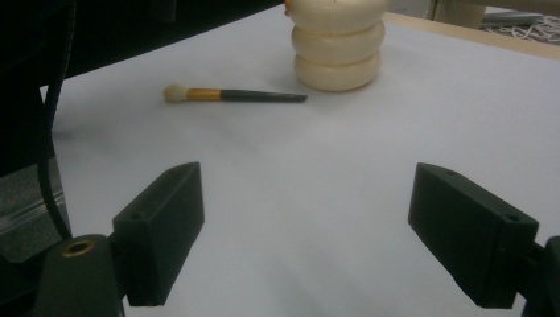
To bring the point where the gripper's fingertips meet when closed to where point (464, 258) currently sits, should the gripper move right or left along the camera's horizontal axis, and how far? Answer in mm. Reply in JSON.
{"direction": "right", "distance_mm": 41}

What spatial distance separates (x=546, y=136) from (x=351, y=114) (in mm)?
162

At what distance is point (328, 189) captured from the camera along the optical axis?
0.228 meters

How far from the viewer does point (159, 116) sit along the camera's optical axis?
0.333 metres

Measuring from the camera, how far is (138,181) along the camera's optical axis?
260 millimetres

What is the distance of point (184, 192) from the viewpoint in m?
0.083

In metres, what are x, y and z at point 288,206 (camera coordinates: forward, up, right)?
(0.221, -0.036, 0.008)

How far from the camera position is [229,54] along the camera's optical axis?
0.435 meters

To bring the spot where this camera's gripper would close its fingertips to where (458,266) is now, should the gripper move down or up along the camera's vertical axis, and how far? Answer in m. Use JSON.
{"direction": "down", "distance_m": 0.021}

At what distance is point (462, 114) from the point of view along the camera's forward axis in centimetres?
27.4

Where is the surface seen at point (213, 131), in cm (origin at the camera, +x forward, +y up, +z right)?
(30.1, 3.0, -6.9)

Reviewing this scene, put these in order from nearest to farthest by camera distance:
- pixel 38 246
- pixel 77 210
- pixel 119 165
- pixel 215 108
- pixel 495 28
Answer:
pixel 77 210, pixel 119 165, pixel 215 108, pixel 38 246, pixel 495 28

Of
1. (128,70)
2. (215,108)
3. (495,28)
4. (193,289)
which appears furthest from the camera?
(495,28)

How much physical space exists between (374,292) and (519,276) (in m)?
0.114

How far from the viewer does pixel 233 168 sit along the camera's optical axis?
0.258 metres

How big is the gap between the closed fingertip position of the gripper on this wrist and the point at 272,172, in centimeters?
13.7

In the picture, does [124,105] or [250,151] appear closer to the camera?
[250,151]

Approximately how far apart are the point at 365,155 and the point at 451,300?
125 mm

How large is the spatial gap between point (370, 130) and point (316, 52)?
99 millimetres

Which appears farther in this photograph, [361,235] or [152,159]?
[152,159]

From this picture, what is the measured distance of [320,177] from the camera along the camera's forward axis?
23.8cm

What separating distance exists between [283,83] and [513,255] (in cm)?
31.5

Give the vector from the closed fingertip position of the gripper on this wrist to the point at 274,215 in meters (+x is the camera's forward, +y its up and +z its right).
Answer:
(0.104, -0.034, -0.013)

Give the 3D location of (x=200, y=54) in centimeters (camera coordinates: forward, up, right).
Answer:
(44.7, 16.4, -12.3)

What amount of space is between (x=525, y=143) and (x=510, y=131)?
17 mm

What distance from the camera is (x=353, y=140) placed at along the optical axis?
0.870 ft
